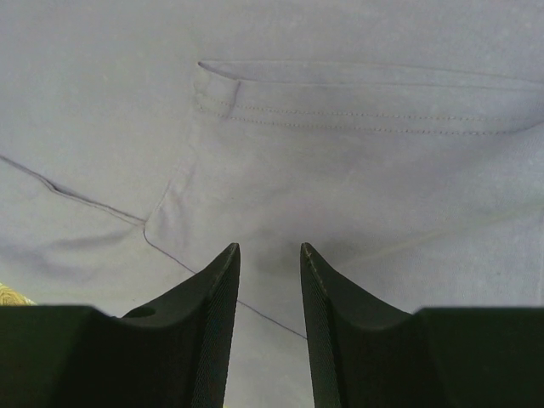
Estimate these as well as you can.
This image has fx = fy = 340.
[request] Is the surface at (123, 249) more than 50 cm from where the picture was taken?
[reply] no
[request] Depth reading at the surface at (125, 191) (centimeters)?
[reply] 21.1 cm
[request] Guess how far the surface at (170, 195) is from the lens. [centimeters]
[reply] 20.1 cm
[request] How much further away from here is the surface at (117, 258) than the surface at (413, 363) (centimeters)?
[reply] 18.8 cm
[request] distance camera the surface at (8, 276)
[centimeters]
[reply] 26.3 cm
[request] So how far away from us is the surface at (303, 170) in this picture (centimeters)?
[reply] 17.4 cm
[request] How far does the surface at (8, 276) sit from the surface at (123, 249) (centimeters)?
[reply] 12.1 cm
